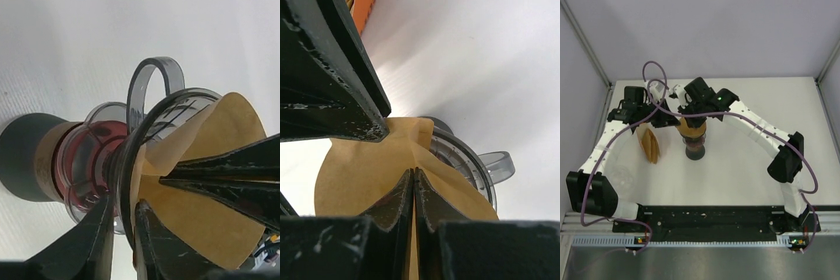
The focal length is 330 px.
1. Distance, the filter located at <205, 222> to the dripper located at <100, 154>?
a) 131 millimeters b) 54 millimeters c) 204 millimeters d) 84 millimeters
d) 84 millimeters
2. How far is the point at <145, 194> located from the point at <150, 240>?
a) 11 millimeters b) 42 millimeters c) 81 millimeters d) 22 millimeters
c) 81 millimeters
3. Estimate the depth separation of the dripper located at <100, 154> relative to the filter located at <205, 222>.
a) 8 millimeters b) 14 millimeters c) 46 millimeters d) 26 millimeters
c) 46 millimeters
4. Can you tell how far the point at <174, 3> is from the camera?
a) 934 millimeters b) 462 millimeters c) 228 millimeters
b) 462 millimeters
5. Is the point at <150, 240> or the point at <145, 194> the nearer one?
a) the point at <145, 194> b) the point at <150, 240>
b) the point at <150, 240>
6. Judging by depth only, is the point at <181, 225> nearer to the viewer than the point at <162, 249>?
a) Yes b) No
b) No
